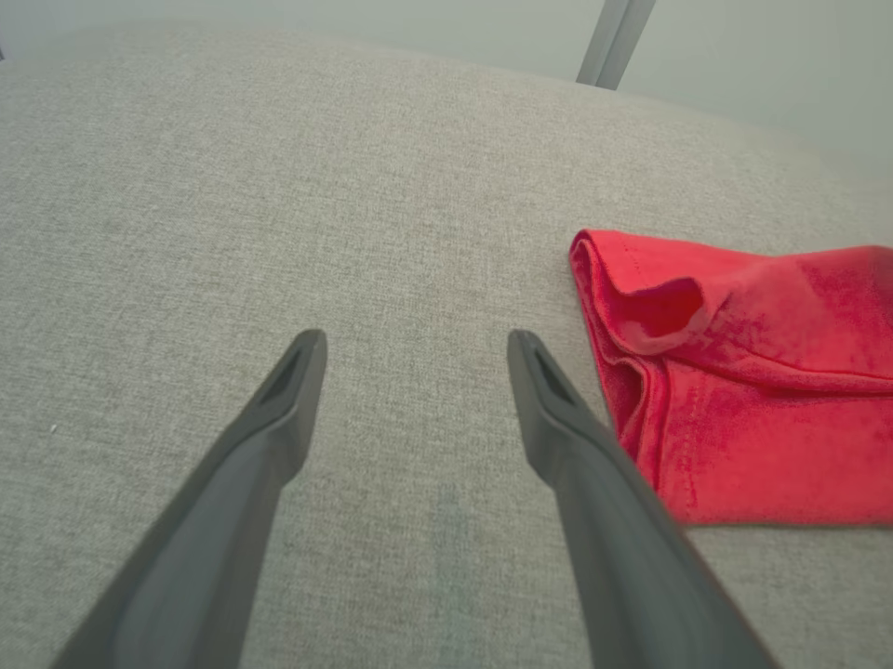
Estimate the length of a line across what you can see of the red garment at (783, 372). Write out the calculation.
Physical size ≈ 9.3 cm
Endpoints: (782, 522), (785, 257)
Size in pixels = sqrt((785 - 782)^2 + (522 - 257)^2) = 265 px
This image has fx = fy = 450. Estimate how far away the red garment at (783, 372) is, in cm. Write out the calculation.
Depth = focal length * physical size / size in pixels = 450 * 9.3 / 265 = 15.8 cm
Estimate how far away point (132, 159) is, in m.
0.22
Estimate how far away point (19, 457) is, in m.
0.13
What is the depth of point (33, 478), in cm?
12.8
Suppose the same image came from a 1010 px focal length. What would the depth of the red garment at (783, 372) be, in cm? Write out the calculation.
Depth = focal length * physical size / size in pixels = 1010 * 9.3 / 265 = 35.4 cm
